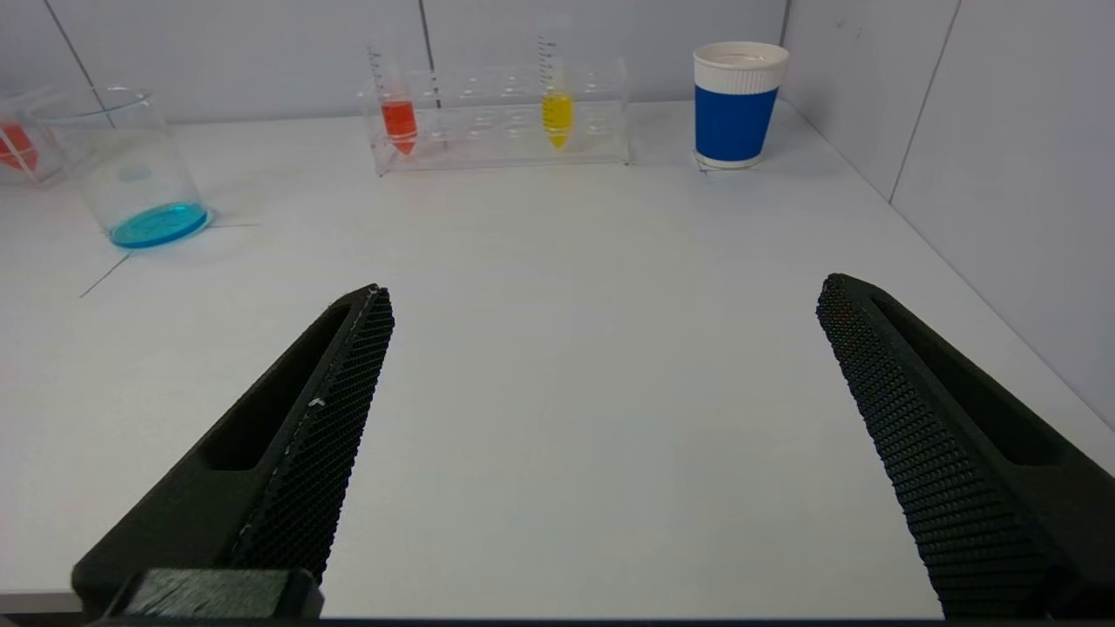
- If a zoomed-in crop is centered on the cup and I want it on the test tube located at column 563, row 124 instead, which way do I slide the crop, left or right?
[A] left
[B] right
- [A]
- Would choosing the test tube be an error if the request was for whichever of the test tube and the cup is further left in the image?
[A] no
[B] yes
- [A]
